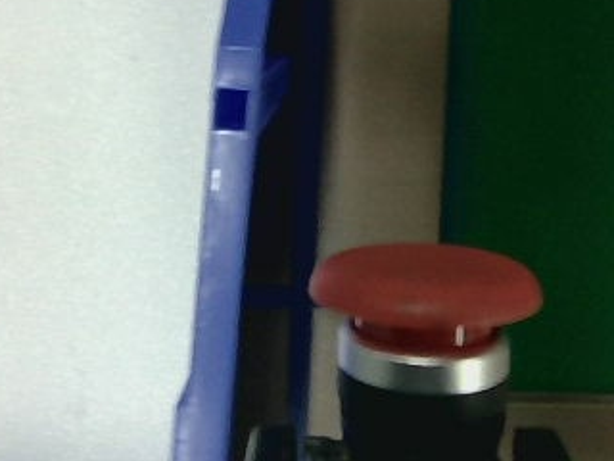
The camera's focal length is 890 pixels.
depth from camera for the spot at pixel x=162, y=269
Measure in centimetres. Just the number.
34.8
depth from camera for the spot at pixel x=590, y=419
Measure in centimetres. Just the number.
39.5
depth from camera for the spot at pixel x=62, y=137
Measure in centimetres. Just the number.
33.7
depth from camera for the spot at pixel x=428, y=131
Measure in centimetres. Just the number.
36.4
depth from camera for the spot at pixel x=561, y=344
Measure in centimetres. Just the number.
31.2
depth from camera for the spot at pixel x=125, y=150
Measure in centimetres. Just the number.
33.7
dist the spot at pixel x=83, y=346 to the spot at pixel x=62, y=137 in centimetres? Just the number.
8.3
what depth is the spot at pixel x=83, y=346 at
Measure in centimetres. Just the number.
35.8
